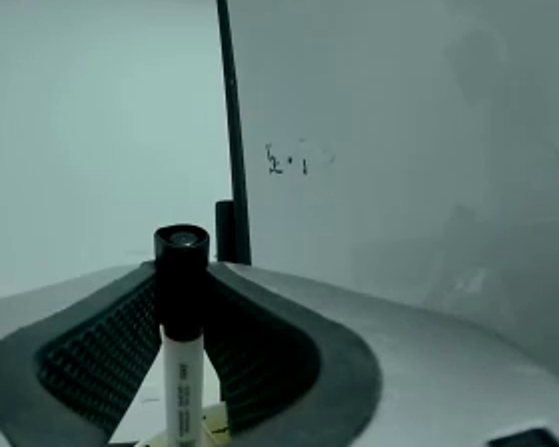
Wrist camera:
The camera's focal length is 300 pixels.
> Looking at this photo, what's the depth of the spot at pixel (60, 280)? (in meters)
1.251 meters
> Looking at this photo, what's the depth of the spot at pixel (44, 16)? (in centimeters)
108.7 centimeters
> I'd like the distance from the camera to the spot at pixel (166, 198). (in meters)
1.522 meters
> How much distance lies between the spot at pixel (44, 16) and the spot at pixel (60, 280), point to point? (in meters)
1.510 meters
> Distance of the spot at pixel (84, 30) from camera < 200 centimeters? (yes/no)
Yes
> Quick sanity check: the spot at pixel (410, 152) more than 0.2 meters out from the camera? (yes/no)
No
